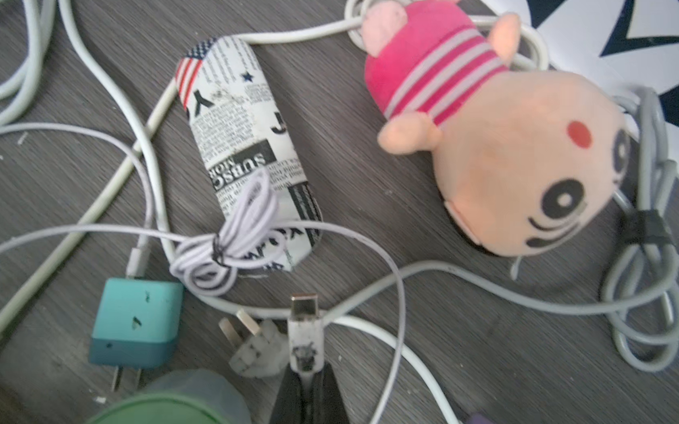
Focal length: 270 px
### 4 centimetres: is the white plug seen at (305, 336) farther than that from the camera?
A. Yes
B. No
A. Yes

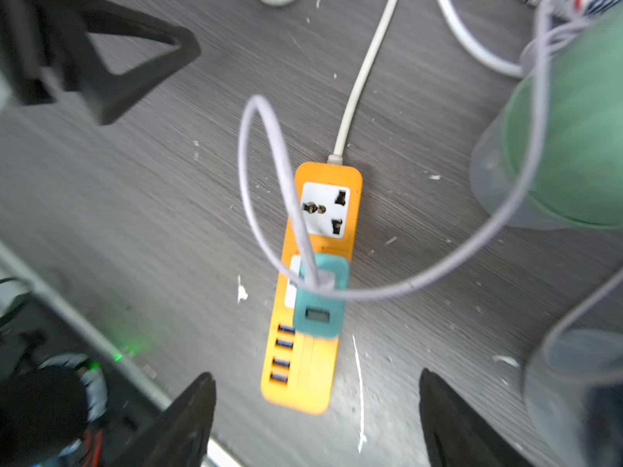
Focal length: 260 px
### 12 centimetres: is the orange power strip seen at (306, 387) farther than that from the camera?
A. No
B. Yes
B. Yes

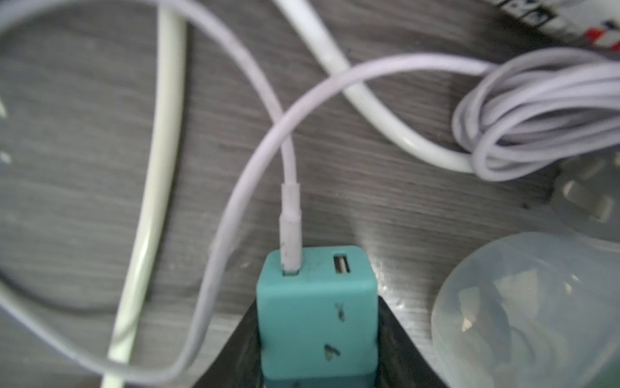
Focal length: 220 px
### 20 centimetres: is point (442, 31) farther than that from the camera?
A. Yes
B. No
B. No

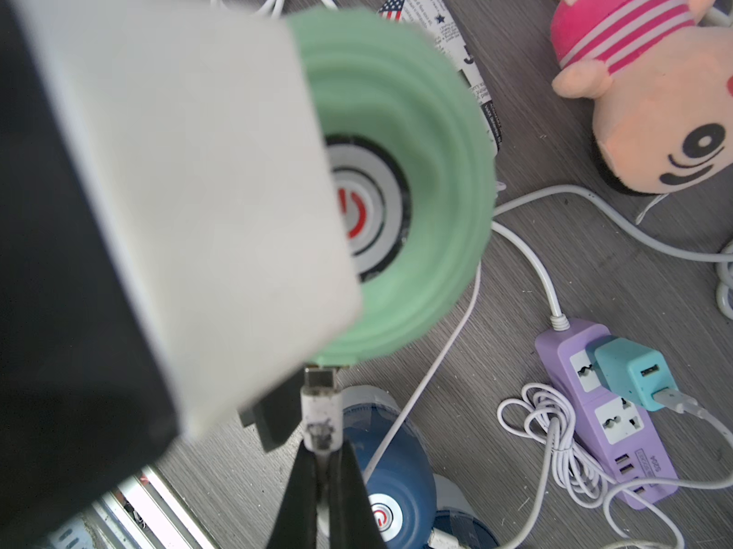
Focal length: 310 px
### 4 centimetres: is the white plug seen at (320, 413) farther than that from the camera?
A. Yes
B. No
A. Yes

